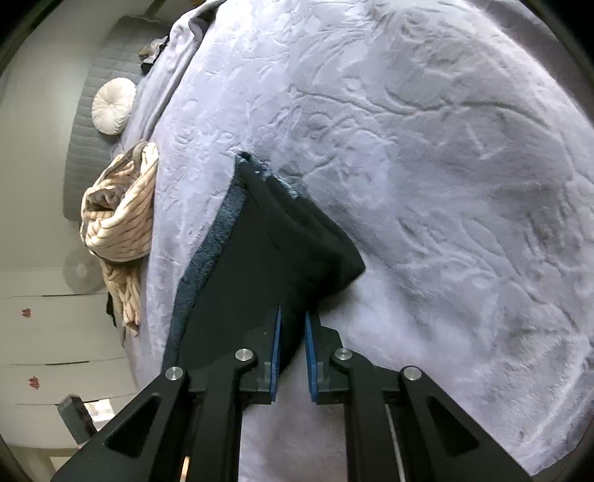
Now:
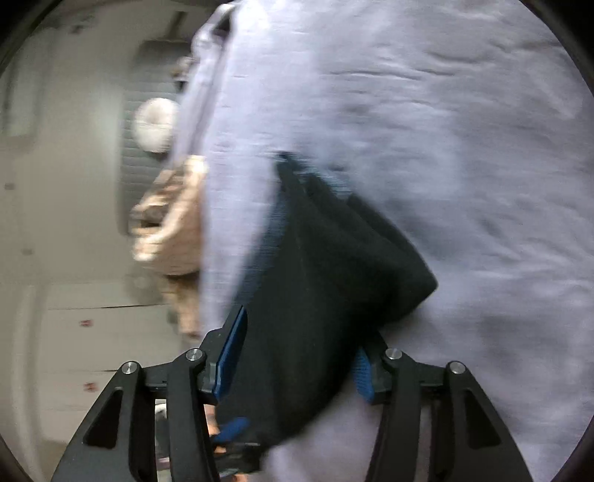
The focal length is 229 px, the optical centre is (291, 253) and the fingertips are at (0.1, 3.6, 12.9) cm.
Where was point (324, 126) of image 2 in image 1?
[286, 136]
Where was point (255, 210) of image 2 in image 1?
[212, 202]
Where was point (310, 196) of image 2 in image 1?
[270, 195]
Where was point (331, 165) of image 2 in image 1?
[286, 170]
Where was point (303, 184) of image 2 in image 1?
[264, 184]
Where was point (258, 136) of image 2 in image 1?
[222, 134]
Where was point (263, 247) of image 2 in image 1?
[217, 236]
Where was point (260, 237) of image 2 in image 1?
[215, 226]
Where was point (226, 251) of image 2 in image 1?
[178, 239]
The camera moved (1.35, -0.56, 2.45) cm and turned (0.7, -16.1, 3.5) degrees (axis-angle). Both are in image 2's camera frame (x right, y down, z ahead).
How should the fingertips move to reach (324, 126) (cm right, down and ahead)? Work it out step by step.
Match in image 1: (286, 136)
Lens distortion: too large to triangulate
Depth ~ 12.9 cm
Right of the camera ~ 2.1 cm
Down from the camera ~ -8.2 cm
From the fingertips = (right, down, depth) - fingertips = (2.1, -8.2, 12.9) - (0.1, 3.6, 12.9) = (2.0, -11.8, 0.0) cm
If I closed now, would that point be between the fingertips? no
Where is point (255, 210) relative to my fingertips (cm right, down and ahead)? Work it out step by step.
Match in image 1: (212, 202)
Lens distortion: too large to triangulate
Depth ~ 21.6 cm
Right of the camera ~ -3.5 cm
Down from the camera ~ -4.2 cm
From the fingertips = (right, down, depth) - fingertips = (-3.5, -4.2, 21.6) - (0.1, 3.6, 12.9) = (-3.6, -7.8, 8.7) cm
If I closed now, would that point be between the fingertips? no
